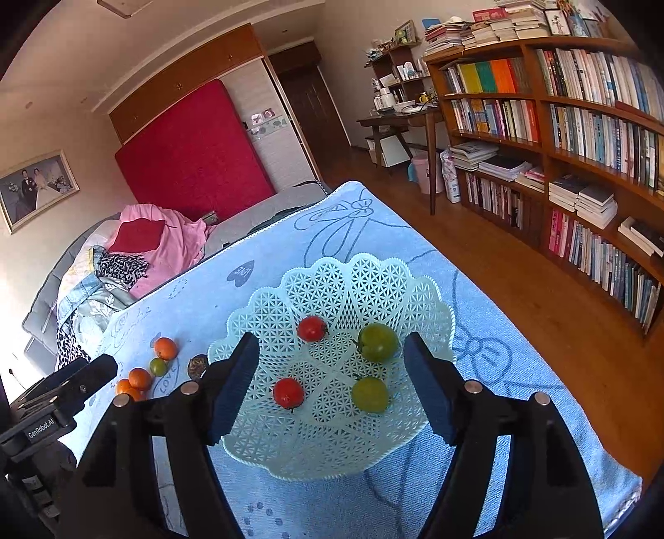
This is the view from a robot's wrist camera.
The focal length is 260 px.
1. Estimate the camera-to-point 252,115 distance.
Roughly 2.79 m.
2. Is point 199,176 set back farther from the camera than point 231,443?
Yes.
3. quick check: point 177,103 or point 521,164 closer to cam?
Point 521,164.
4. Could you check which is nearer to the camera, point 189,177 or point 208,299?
Point 208,299.
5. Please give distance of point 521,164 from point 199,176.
Roughly 3.22 m.
